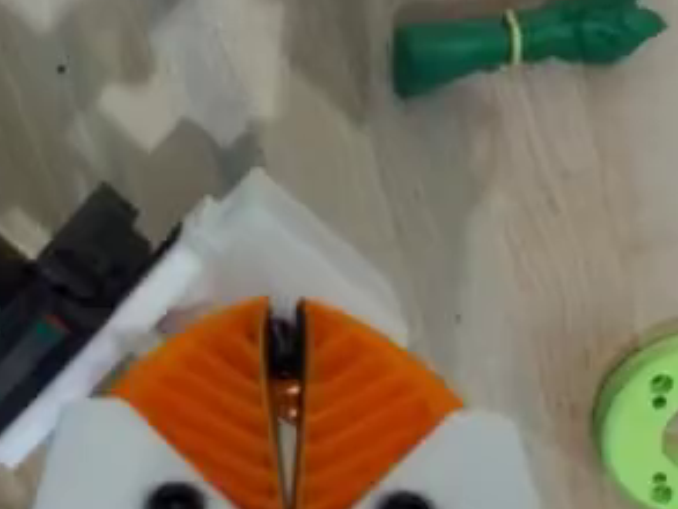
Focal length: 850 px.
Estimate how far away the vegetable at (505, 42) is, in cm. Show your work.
Actual span ≈ 9.6 cm
Edges: (391, 70), (648, 9)
Span in the image = √((648 − 391)² + (70 − 9)²) = 264 px
Depth = focal length × actual span / span in the image = 850 × 9.6 / 264 = 30.9 cm
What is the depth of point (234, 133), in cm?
36.3
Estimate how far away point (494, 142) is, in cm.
36.0
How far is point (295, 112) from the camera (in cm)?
35.9
